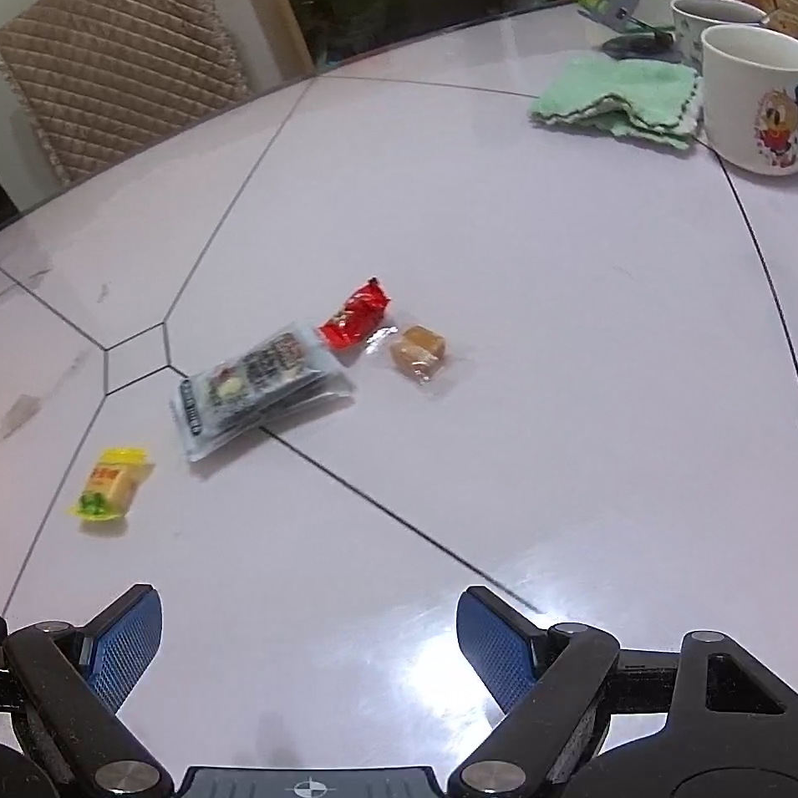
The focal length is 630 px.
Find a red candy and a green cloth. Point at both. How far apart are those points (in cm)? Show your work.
Red candy: at (359, 319), depth ≈ 31.5 cm
Green cloth: at (647, 100), depth ≈ 34.3 cm
Offset across the image ≈ 27.6 cm
Depth offset = 34.3 − 31.5 = 2.8 cm
Total distance = √(offset across the image² + depth offset²) = √(27.6² + 2.8²) = 27.7 cm
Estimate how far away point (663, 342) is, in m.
0.262
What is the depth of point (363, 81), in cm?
54.9
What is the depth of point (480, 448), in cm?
26.5
